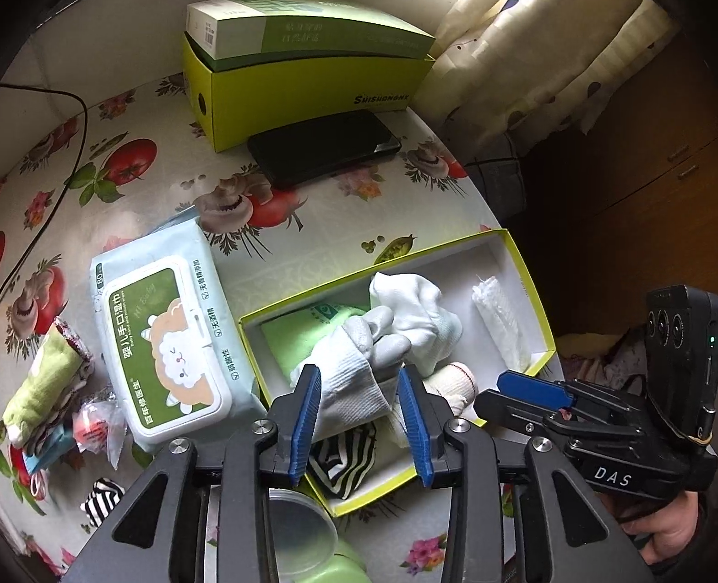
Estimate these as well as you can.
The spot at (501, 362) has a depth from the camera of 0.264 meters.
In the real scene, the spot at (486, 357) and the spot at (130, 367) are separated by 0.293 meters, point to point.
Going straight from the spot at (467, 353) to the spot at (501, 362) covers 0.050 meters.
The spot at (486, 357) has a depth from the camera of 0.259 meters.
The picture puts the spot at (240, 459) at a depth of 0.062 meters.
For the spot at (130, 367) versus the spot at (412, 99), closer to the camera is the spot at (130, 367).
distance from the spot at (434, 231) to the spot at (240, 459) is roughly 0.275 meters
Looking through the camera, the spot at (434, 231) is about 0.288 meters away.
